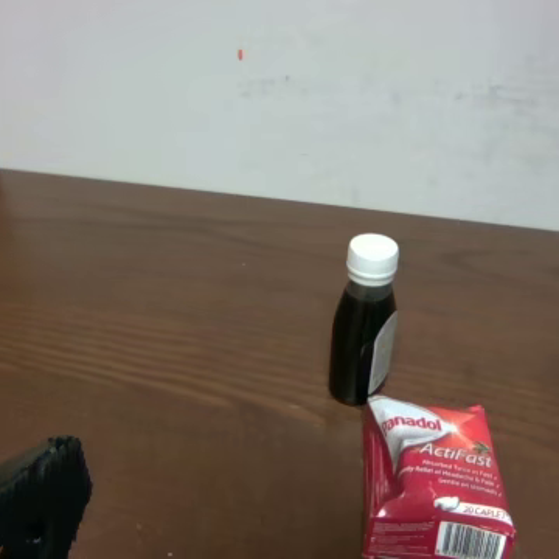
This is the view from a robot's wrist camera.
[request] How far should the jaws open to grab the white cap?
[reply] about 2.8 cm
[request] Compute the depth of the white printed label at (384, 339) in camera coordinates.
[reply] about 32.1 cm
